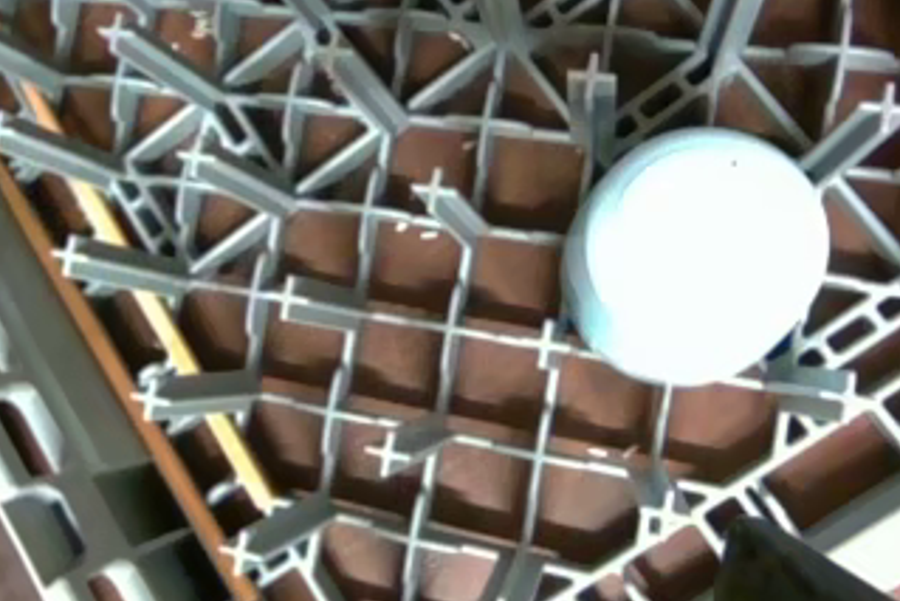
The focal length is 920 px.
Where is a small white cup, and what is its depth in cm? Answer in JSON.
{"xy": [695, 266], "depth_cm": 22.2}
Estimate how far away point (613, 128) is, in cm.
30.0
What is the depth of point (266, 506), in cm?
33.3
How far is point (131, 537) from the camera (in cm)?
31.7
